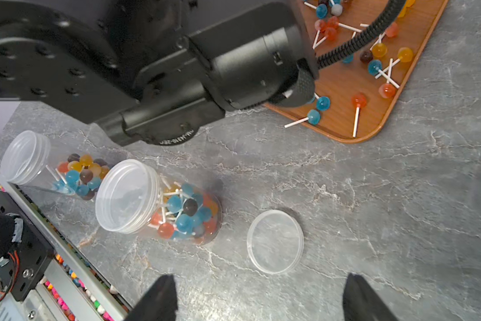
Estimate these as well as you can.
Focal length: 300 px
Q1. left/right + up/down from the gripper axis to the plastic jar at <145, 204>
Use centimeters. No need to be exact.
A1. Left 9 cm; down 7 cm.

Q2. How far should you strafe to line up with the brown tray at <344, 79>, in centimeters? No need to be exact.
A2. Right 9 cm.

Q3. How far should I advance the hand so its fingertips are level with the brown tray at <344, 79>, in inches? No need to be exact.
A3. 10 in.

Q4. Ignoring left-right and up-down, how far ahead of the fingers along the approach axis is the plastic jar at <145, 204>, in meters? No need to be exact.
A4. 0.12 m.

